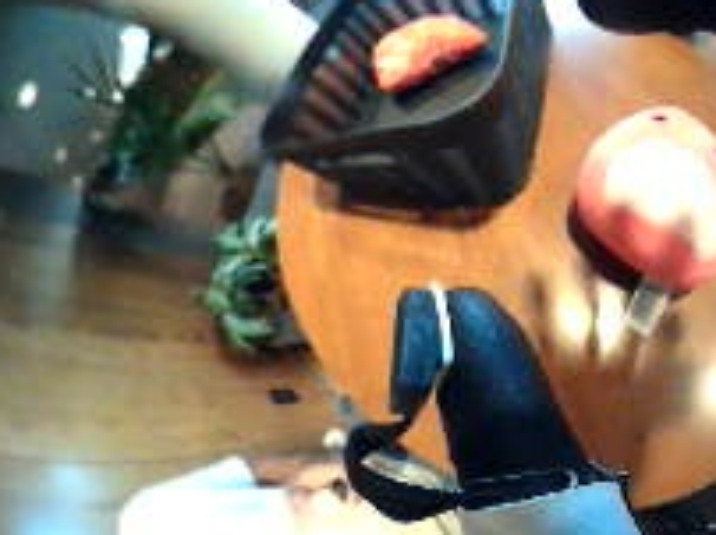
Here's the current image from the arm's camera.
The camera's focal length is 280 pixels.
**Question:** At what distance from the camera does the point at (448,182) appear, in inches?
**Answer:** I'd estimate 9.3 inches.

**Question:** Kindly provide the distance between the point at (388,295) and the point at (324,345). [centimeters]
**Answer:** Around 11.2 centimeters.

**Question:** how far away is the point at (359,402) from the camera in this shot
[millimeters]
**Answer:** I'd estimate 297 millimeters.

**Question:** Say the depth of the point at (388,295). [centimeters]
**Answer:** Depth: 30.2 centimeters.

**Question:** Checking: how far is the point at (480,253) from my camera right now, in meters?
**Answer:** Looks like 0.251 meters.

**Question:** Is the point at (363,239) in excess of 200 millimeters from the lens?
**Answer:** yes

